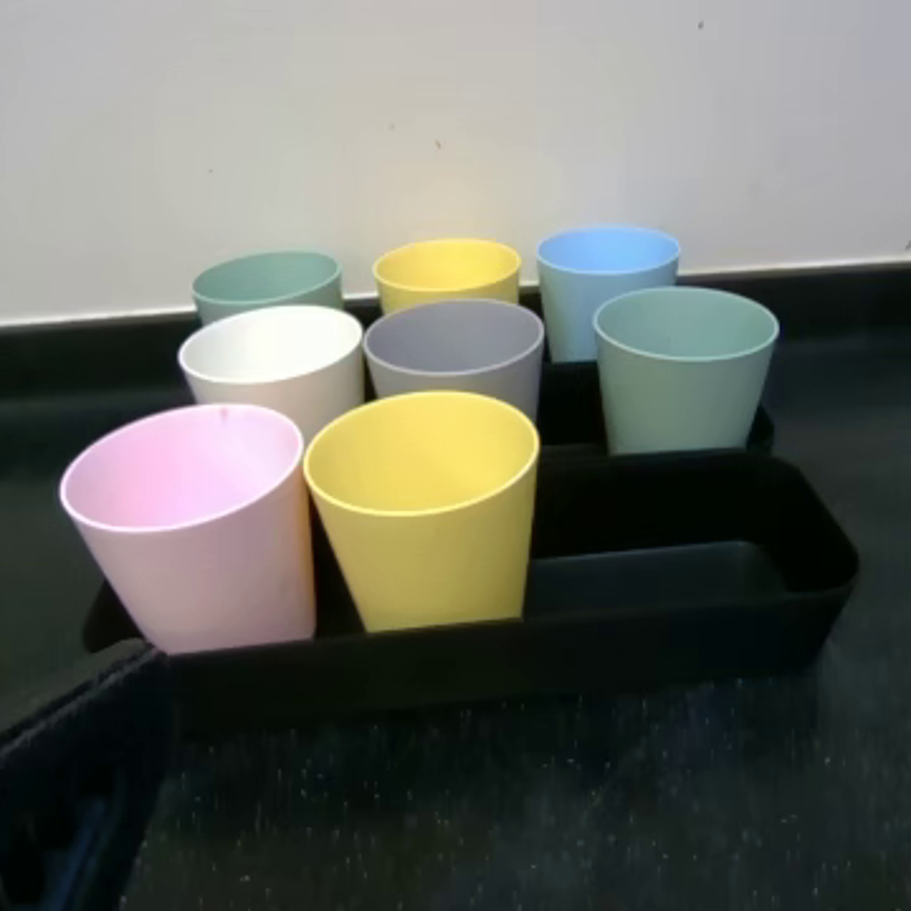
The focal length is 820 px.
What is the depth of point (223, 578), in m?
0.24
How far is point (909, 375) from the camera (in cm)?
47.6
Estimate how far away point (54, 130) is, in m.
0.42
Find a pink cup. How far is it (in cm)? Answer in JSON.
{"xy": [198, 527], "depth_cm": 23.1}
